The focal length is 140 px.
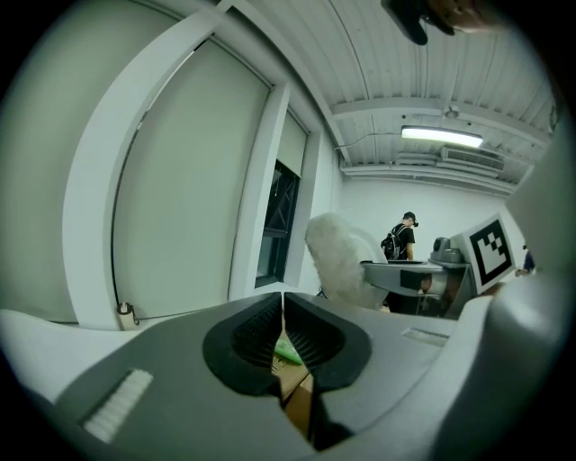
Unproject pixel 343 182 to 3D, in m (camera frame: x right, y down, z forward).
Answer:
(1.304, -1.024, 2.809)

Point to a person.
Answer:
(401, 238)

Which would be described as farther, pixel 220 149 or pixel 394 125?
pixel 394 125

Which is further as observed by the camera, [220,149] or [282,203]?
[282,203]

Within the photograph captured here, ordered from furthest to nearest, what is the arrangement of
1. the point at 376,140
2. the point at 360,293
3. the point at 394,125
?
the point at 376,140
the point at 394,125
the point at 360,293

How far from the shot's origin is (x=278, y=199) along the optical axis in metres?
1.76

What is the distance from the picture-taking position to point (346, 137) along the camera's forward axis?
195.1cm

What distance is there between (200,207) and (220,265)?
17.32 inches

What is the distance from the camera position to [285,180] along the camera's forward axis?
1729mm

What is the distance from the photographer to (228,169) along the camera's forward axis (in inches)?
35.18

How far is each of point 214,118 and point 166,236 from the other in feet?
2.73

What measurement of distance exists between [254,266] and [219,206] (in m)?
0.50

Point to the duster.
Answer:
[337, 259]

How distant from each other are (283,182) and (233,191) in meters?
0.89

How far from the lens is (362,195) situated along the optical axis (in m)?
2.61

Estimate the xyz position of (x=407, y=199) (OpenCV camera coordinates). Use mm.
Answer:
(2434, -571, 2134)

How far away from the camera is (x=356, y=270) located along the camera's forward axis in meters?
0.15

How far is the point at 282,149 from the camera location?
4.432 ft

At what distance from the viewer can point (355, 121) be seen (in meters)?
1.56
